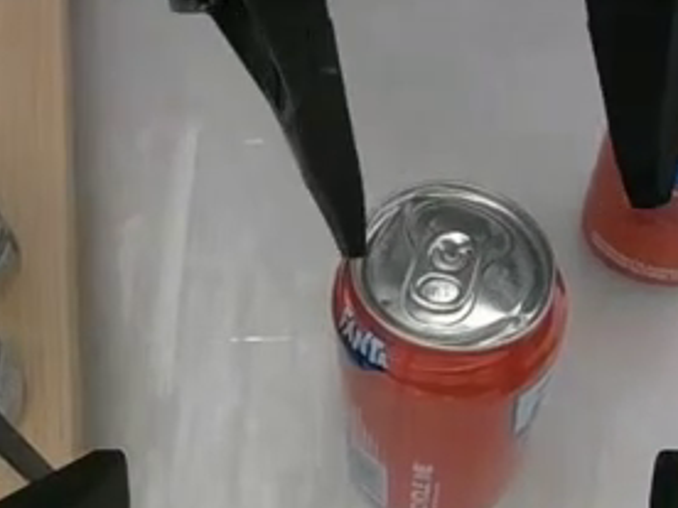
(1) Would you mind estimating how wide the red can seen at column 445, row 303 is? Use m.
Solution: 0.060 m.
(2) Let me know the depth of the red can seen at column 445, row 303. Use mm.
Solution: 201 mm.
